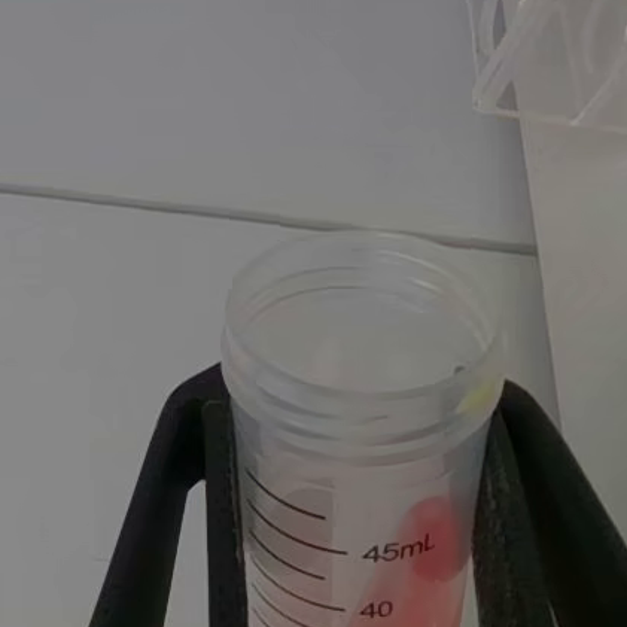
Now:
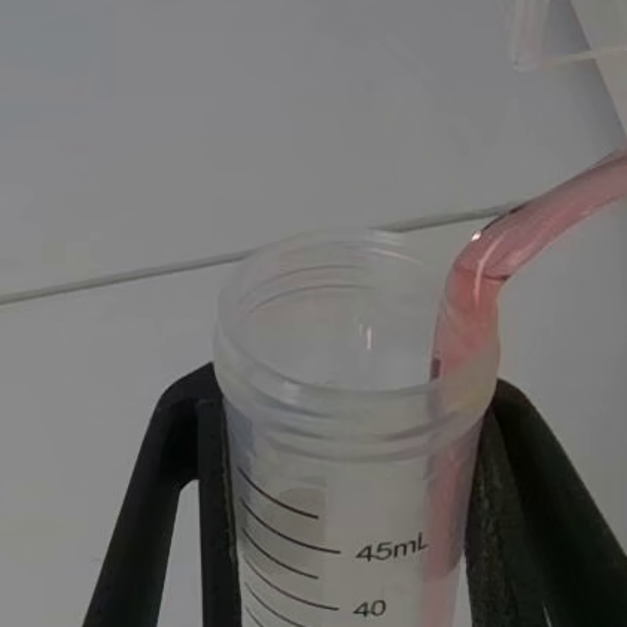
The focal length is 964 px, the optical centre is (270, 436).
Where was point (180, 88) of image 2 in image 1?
[117, 18]
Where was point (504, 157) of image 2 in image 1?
[413, 187]
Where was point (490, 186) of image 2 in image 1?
[395, 211]
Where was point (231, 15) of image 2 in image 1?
out of view
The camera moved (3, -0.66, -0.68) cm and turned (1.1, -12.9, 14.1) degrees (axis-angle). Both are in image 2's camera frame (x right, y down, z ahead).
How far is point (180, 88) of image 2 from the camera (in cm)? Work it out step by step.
Match in image 1: (117, 18)
Lens distortion: small
Corrected for the turn = (117, 18) rotated by (-1.1, 12.9, -14.1) degrees = (241, 70)
Parallax in x = 241 - 180 = 61 px
Pixels from centre = 241 - 270 = -29 px
Depth = (focal length * move right - pixels from centre * move ahead) / parallax = (964 * 3 - (-29) * (-0.68)) / 61 = (2892 - 19.72) / 61 = 2872.28 / 61 = 47.1 cm
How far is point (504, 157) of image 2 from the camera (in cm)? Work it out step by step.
Match in image 1: (413, 187)
Lens distortion: small
Corrected for the turn = (413, 187) rotated by (-1.1, 12.9, -14.1) degrees = (575, 138)
Parallax in x = 575 - 504 = 71 px
Pixels from centre = 575 - 270 = 305 px
Depth = (focal length * move right - pixels from centre * move ahead) / parallax = (964 * 3 - 305 * (-0.68)) / 71 = (2892 - (-207.4)) / 71 = 3099.4 / 71 = 43.7 cm
